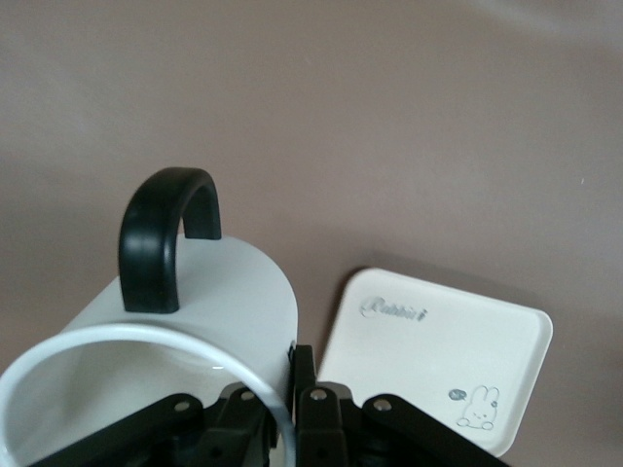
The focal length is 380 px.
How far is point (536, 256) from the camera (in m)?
0.495
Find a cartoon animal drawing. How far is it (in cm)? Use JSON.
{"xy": [481, 411], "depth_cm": 51.3}
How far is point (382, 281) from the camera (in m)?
0.449
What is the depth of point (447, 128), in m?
0.441
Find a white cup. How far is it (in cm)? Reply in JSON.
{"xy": [118, 360], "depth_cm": 15.9}
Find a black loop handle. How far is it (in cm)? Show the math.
Pixel: (176, 194)
Edge pixels: (169, 167), (169, 312)
Size in pixels = 312 - 167 = 145 px
Physical size ~ 4.3 cm
Distance from the camera = focal length * physical size / size in pixels = 380 * 4.3 / 145 = 11.3 cm
